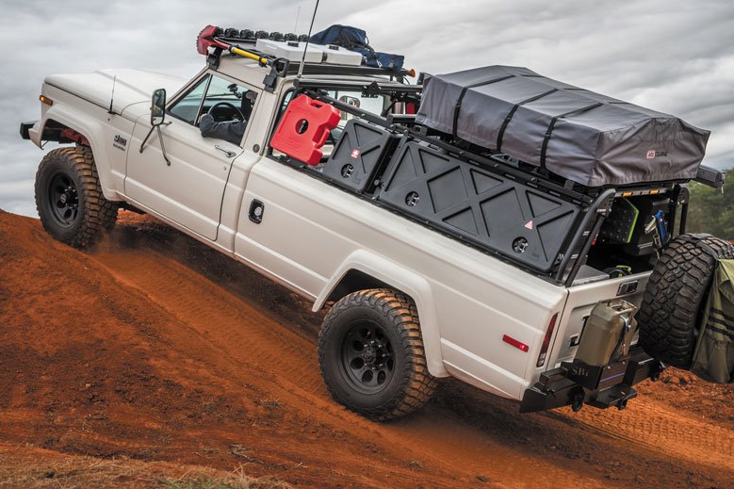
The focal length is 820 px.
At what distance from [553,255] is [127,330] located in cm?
369

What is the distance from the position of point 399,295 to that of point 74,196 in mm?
4222

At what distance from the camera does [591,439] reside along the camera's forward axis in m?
7.00

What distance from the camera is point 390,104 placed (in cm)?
798

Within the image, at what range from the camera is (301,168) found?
22.1 ft

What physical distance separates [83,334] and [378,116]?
305cm

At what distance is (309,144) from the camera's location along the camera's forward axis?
6630 millimetres

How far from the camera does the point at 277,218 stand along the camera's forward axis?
6.76 metres

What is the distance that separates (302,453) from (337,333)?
3.50 feet

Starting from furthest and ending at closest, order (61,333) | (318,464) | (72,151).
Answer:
1. (72,151)
2. (61,333)
3. (318,464)

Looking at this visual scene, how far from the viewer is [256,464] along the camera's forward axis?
511cm

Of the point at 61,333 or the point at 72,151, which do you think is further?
the point at 72,151

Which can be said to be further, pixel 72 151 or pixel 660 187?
pixel 72 151

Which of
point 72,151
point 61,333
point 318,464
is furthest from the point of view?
point 72,151

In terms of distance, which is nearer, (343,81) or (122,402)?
(122,402)

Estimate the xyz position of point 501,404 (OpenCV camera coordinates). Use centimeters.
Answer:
(120, 143, 731)

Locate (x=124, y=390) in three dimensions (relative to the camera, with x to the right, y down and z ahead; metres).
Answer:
(-1.83, 1.10, 6.15)

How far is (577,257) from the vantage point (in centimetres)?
549

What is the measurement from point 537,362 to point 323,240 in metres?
1.98

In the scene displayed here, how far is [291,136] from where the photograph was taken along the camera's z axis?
6.78 meters

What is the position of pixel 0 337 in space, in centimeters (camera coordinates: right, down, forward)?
(-305, 78, 676)

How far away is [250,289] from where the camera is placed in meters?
8.47

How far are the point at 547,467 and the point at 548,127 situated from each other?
2621 millimetres
